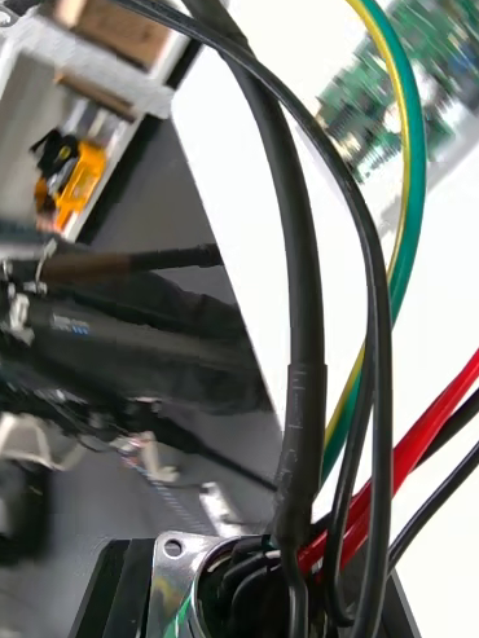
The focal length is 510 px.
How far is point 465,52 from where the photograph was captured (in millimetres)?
338

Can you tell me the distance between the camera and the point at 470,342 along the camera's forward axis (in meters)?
0.44

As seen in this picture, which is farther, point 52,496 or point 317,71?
point 52,496

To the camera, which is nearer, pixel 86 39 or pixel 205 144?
pixel 205 144

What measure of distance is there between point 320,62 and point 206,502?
4.804ft

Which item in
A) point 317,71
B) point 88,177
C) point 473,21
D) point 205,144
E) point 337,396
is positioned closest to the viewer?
point 473,21

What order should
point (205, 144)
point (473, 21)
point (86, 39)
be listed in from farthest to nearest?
point (86, 39) > point (205, 144) > point (473, 21)

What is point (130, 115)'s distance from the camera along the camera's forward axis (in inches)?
100.75

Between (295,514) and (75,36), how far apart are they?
2.63m

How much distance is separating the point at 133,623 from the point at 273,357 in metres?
0.56

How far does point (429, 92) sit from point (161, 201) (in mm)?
2201

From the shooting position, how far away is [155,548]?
10.0 centimetres

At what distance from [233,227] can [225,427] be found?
1225mm

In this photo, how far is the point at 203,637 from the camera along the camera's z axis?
81 millimetres

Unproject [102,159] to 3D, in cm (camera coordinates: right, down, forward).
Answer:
(-73.5, -85.9, 277.0)

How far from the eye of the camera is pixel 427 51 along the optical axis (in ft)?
1.18

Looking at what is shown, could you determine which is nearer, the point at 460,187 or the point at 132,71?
the point at 460,187

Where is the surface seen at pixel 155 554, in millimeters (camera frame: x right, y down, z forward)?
(-16, 46, 99)

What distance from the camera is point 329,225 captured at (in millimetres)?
604

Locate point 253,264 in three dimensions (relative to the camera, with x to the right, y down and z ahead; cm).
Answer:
(1.9, -7.6, 71.2)

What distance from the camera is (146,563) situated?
9.6cm

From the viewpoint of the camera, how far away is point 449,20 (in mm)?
350

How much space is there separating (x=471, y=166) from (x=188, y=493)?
1.61 meters
